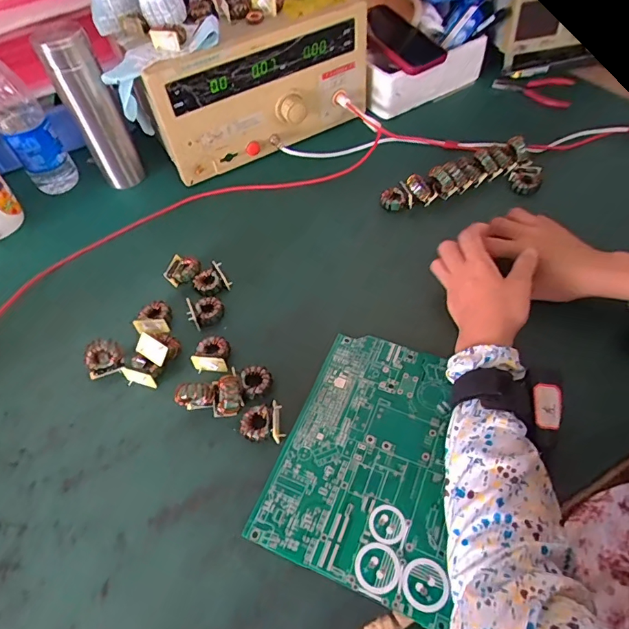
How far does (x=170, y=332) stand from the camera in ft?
1.633

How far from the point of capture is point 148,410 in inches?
17.72

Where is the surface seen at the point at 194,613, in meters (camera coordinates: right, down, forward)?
(-0.092, 0.231, 0.346)

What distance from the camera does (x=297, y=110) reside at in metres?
0.609

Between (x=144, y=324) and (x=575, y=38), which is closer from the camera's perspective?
(x=144, y=324)

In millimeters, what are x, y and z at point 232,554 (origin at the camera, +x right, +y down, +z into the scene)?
(-67, 197, 368)

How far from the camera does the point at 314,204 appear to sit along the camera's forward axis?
0.588m

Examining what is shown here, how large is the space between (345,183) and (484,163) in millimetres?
181

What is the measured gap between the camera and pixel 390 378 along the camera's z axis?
1.459ft

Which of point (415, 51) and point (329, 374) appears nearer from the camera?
point (329, 374)

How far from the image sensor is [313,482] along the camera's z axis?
0.395m

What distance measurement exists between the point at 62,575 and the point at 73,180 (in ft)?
1.805

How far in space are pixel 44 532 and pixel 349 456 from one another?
0.274 meters

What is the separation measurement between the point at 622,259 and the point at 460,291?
0.156 m

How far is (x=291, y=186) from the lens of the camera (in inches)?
24.27

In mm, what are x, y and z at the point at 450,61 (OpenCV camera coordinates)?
(203, -377, 660)

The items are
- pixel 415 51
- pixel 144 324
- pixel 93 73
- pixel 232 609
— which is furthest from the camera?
pixel 415 51

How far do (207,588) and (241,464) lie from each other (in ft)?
0.324

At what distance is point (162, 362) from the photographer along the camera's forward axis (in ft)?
1.503

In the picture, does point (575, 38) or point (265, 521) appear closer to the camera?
point (265, 521)

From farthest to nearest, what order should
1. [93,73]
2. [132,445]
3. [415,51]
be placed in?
[415,51] → [93,73] → [132,445]

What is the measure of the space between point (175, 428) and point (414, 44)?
662 mm

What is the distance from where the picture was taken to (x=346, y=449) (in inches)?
16.09
